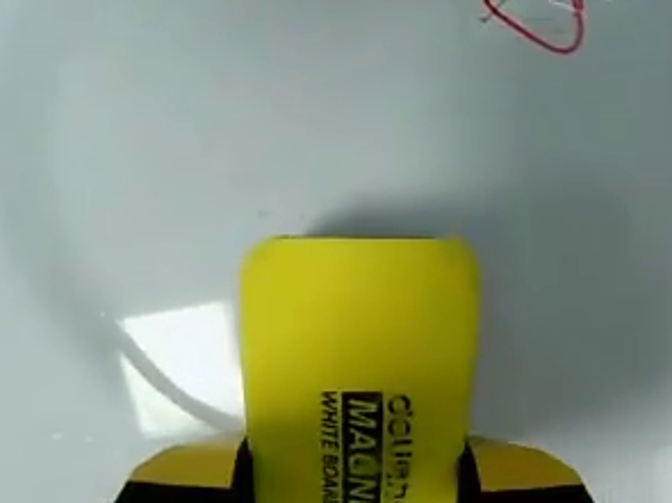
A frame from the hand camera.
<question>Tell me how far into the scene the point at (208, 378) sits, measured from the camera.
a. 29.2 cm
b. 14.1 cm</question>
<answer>b. 14.1 cm</answer>
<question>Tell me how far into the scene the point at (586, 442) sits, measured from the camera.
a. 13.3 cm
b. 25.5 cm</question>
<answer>a. 13.3 cm</answer>
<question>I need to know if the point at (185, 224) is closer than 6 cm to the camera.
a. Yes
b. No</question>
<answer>b. No</answer>
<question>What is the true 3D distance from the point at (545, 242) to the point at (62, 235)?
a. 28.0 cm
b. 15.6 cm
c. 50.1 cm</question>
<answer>b. 15.6 cm</answer>
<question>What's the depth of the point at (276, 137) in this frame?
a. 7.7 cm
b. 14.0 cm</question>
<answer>b. 14.0 cm</answer>
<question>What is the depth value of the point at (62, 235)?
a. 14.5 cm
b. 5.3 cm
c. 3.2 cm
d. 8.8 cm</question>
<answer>a. 14.5 cm</answer>
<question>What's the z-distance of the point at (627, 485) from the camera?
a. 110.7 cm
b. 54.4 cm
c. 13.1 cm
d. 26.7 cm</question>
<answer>c. 13.1 cm</answer>
